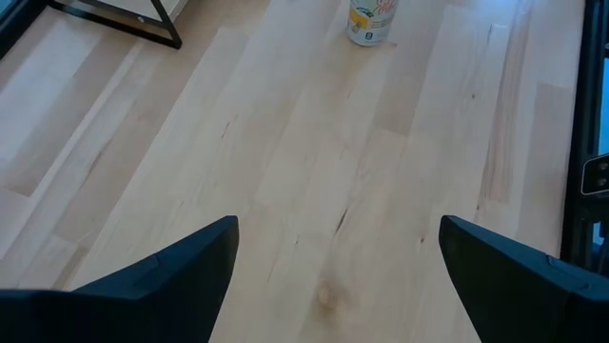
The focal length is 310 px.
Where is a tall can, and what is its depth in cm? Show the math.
Pixel: (366, 17)
Opposite edges: (348, 23), (390, 23)
Span in pixels = 390 - 348 = 42 px
Real span ≈ 5.2 cm
Depth = focal length * real span / span in pixels = 310 * 5.2 / 42 = 38.4 cm
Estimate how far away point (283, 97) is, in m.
0.381
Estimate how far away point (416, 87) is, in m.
0.388
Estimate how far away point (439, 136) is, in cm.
36.6
